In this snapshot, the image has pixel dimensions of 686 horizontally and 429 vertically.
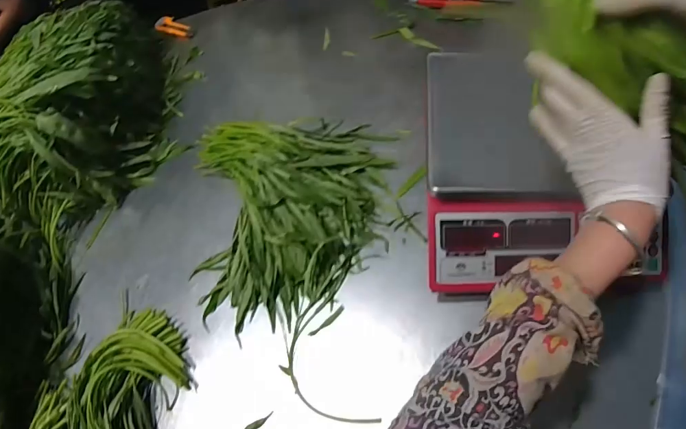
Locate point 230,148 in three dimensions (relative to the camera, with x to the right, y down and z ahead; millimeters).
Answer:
(-161, -92, 577)

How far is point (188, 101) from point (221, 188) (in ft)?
0.771

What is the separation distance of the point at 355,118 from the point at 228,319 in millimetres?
345

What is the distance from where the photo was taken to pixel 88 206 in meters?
0.670

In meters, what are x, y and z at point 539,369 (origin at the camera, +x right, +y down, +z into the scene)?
(0.115, 0.094, 0.220)

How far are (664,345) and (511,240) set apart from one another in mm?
247

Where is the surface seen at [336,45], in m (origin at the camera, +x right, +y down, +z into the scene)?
(-0.020, -0.309, 0.734)

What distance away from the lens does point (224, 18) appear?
85.5cm

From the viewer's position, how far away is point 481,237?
1.443 feet

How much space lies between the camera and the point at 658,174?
0.228 metres

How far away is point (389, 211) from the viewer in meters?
0.556

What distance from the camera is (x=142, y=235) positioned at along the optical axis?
621 mm

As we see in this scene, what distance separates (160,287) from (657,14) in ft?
2.125

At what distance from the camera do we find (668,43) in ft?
0.686

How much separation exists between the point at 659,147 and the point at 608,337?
0.915 feet

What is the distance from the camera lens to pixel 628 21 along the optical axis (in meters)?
0.214

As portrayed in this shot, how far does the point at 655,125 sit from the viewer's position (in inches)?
9.04
